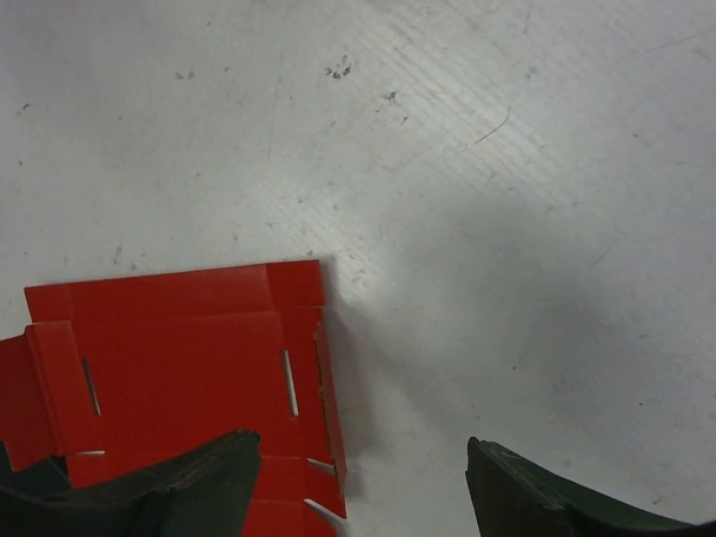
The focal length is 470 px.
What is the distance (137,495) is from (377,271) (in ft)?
0.459

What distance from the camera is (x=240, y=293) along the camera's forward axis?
0.719 feet

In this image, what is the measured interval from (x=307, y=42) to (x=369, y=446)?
0.183 m

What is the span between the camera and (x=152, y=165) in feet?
0.742

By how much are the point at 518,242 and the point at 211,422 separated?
0.564ft

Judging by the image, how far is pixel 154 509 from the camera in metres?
0.078

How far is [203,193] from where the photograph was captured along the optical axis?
0.725 ft

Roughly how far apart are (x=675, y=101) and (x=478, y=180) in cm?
7.5

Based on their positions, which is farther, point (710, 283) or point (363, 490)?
point (363, 490)

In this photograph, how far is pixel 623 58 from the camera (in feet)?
0.552

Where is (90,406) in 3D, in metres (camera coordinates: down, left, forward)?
(0.075, 0.146, 0.252)

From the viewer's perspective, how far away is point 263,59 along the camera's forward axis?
0.671 feet

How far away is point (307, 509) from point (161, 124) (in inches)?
7.91

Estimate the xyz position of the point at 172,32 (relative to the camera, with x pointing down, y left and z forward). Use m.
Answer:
(-0.110, 0.087, 0.214)

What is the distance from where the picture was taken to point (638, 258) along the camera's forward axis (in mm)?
176

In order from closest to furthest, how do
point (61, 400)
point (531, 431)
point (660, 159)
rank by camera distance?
point (660, 159), point (531, 431), point (61, 400)

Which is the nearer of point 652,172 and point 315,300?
point 652,172

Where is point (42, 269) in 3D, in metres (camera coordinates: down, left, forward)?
(0.000, 0.173, 0.253)

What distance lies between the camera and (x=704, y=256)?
17.0 centimetres

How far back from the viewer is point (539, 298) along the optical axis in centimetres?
18.7

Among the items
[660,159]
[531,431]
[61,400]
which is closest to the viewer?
[660,159]

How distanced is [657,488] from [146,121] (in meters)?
0.278
